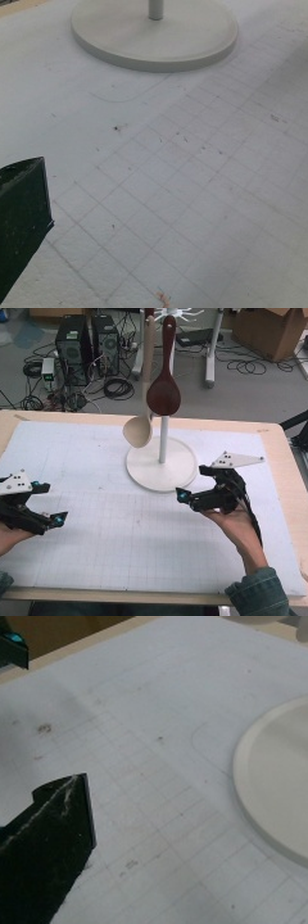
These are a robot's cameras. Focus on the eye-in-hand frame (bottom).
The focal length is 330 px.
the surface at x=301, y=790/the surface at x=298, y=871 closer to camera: the surface at x=298, y=871
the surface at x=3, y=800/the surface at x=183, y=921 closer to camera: the surface at x=183, y=921
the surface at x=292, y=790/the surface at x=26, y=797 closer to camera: the surface at x=292, y=790
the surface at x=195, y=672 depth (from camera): 43.4 centimeters
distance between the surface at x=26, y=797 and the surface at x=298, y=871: 25.9 centimeters
